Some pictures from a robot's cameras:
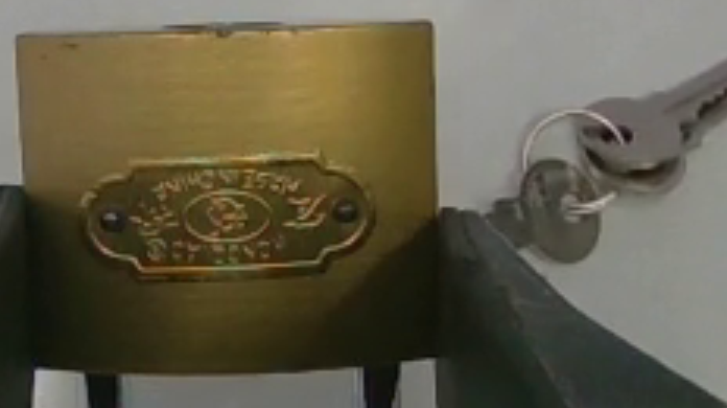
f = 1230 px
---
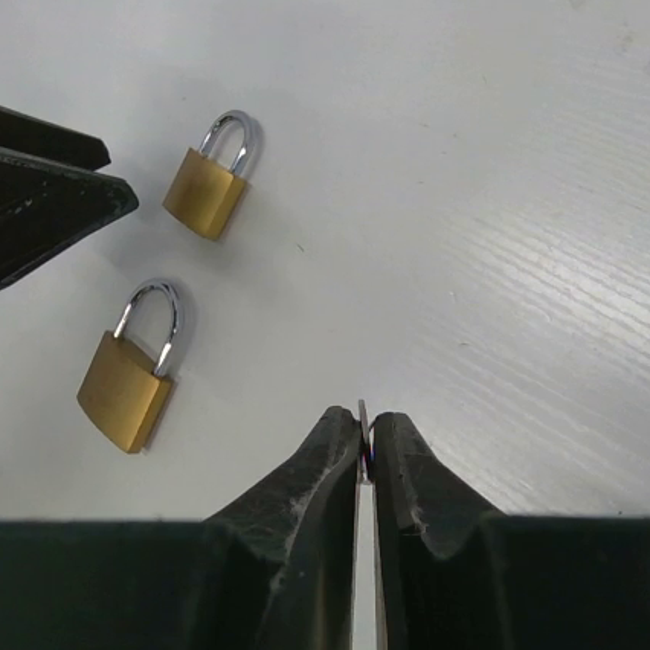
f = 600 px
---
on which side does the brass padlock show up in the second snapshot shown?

Left.

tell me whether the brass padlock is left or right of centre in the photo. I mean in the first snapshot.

Left.

